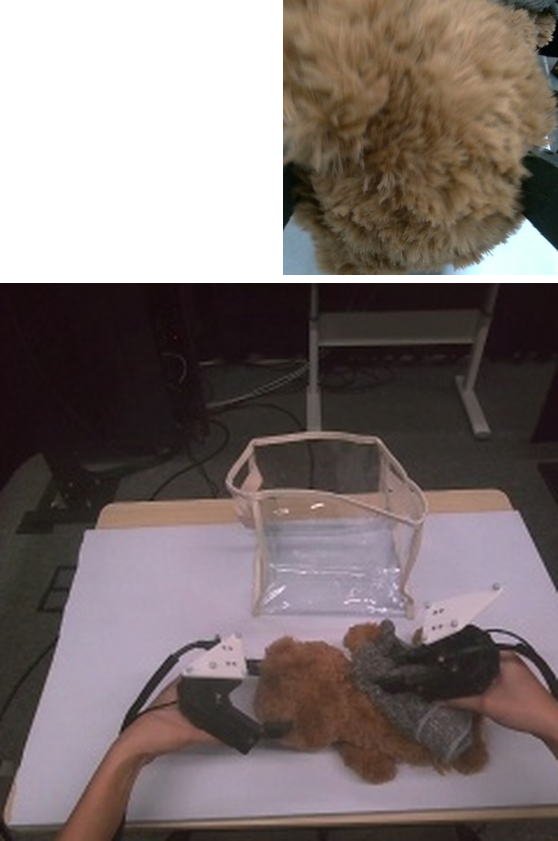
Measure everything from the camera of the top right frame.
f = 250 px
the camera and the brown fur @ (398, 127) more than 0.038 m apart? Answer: yes
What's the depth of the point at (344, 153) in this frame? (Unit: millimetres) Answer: 67 mm
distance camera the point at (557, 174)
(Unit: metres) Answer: 0.078 m
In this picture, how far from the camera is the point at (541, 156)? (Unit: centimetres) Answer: 8.4 cm
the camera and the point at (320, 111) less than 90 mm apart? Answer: yes
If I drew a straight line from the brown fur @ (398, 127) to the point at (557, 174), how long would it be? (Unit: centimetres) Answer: 4.8 cm
